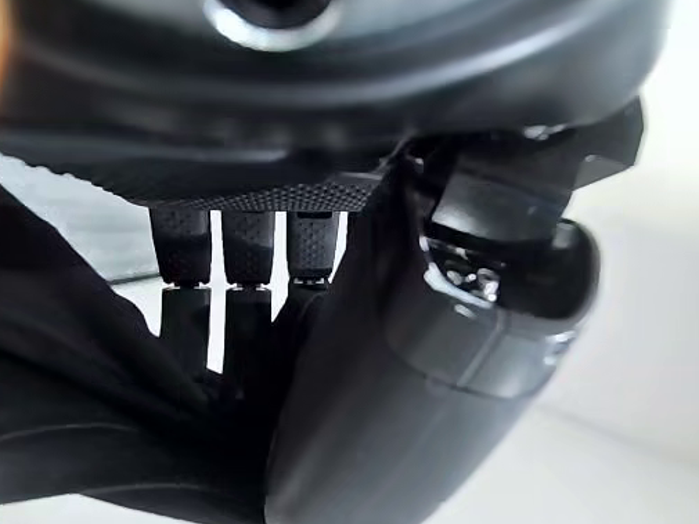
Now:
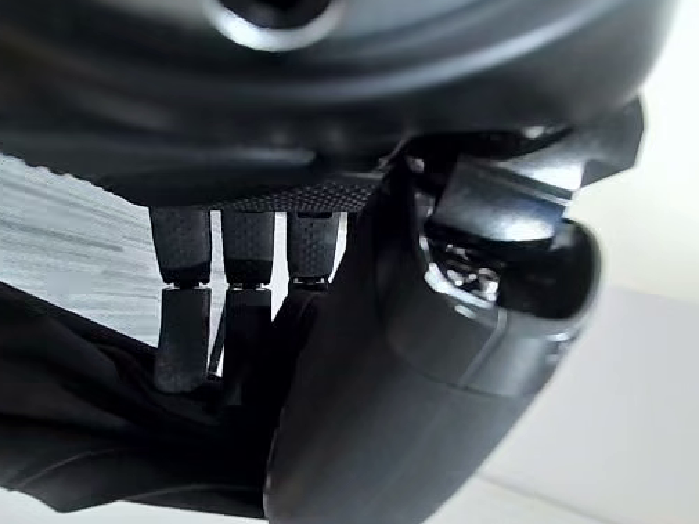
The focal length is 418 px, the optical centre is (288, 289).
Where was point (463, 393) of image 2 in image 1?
on the gripper
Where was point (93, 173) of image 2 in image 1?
on the gripper
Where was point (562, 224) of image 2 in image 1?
on the gripper
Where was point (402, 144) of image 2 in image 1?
on the gripper
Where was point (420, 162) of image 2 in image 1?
on the gripper
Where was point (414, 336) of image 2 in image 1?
on the gripper
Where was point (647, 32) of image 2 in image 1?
on the gripper
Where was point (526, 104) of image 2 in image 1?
on the gripper
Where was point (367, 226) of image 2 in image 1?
on the gripper
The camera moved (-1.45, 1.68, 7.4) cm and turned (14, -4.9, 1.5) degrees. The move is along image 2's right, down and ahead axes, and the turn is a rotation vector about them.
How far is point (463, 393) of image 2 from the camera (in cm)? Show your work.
In image 1: it moves with the camera, so can't triangulate
Depth by eye: about 6.6 cm
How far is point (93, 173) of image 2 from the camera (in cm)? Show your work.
In image 1: it moves with the camera, so can't triangulate
Depth by eye: about 6.8 cm
